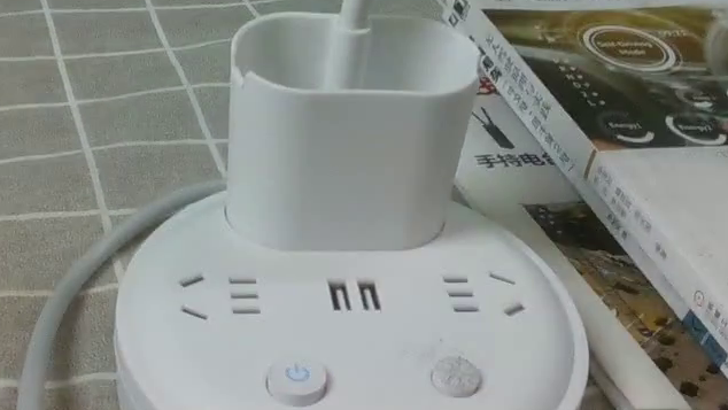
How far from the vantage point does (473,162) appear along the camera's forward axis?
39.4cm

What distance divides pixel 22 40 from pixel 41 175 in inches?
4.09

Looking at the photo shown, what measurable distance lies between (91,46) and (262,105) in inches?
7.75

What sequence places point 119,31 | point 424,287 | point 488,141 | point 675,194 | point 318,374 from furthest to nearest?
1. point 119,31
2. point 488,141
3. point 675,194
4. point 424,287
5. point 318,374

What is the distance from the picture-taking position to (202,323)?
27.5cm

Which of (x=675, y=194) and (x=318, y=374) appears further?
(x=675, y=194)

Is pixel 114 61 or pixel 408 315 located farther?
pixel 114 61

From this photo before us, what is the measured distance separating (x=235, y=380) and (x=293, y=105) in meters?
0.074

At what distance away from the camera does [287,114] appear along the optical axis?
0.277 m

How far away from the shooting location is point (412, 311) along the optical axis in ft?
0.952

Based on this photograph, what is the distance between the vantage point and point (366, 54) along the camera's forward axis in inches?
11.86

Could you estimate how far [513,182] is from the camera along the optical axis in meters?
0.388

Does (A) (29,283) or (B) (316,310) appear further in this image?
(A) (29,283)

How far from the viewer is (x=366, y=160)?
28.9 cm

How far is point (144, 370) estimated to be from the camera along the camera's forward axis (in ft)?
0.862

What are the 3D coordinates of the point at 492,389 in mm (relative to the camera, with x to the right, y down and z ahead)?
(33, 48, 269)

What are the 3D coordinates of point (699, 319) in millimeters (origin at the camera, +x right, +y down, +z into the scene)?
(99, 34, 312)

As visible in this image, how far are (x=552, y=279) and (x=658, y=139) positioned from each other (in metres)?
0.080

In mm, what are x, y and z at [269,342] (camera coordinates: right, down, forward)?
(-25, 37, 273)

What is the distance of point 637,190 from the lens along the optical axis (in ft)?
1.110

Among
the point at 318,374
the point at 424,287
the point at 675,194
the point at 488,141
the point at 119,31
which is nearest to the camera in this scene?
the point at 318,374

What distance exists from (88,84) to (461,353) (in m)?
0.220

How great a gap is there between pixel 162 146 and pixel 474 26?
5.54 inches
